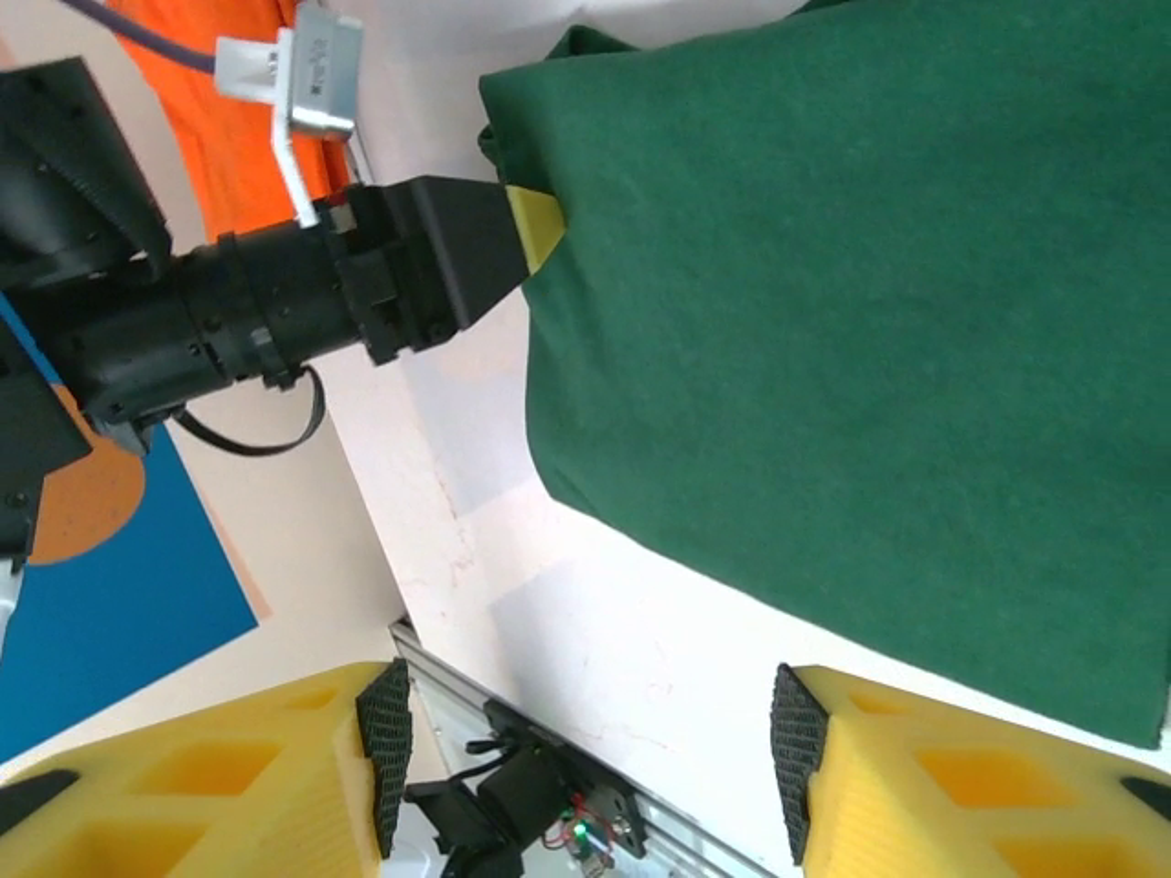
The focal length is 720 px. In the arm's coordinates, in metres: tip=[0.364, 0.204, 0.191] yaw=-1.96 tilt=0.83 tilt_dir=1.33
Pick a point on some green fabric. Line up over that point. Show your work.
Green fabric: at (851, 328)
Where the gripper would land: (1059, 333)
Error right in the image ≈ -0.056 m
Error up in the image ≈ -0.016 m
Image right, in the arm's axes = (cos(yaw), sin(yaw)) = (cos(-1.96), sin(-1.96)) = (-0.379, -0.925)
Image up, in the arm's axes = (-sin(yaw), cos(yaw)) = (0.925, -0.379)
Move = error right · image right + error up · image up = -0.056 · (-0.379, -0.925) + (-0.016) · (0.925, -0.379) = (0.006, 0.058) m
Target = tip + move = (0.364, 0.204) + (0.006, 0.058) = (0.370, 0.262) m
Length of the move = √(0.006² + 0.058²) = 0.058 m
Lined up before moving (within 0.02 m)? 0.058 ≥ 0.02, so no
